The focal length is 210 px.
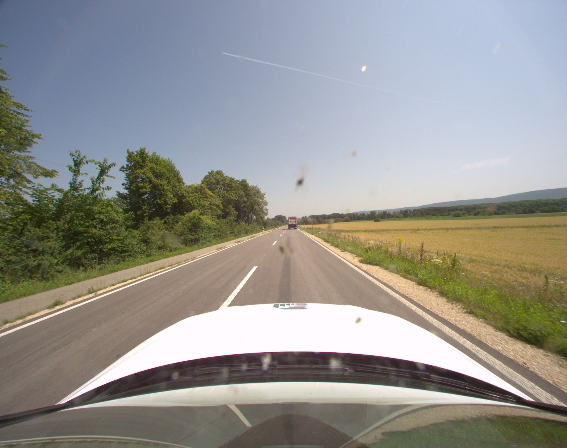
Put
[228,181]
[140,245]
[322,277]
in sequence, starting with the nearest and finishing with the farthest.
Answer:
[322,277] < [140,245] < [228,181]

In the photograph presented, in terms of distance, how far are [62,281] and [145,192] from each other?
1626cm

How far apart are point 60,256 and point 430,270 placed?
14.1 m

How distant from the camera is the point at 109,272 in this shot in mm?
9597

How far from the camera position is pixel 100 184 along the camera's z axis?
919 cm

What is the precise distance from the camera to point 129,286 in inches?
238

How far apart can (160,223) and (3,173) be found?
9578mm

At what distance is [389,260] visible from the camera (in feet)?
26.7

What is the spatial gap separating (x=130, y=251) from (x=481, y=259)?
58.0 feet

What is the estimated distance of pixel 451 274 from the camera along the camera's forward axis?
5.79m

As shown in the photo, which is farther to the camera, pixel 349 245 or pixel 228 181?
pixel 228 181

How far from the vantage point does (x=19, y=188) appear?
986cm

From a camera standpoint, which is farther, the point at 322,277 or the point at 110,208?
the point at 110,208

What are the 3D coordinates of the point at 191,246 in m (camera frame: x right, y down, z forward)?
(-8.95, 2.14, 19.71)

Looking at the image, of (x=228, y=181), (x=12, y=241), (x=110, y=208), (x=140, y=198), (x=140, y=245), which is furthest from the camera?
(x=228, y=181)

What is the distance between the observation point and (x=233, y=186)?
41731 millimetres

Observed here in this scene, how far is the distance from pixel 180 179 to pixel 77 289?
2177 cm

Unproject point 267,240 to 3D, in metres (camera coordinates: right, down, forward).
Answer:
(-1.92, 1.72, 20.70)

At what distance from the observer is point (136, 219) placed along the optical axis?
22.3 metres

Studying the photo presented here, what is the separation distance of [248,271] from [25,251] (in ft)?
28.5

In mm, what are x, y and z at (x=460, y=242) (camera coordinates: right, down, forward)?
(13096, 1500, 16035)

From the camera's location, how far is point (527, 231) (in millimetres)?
23258

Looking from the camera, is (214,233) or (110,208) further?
(214,233)
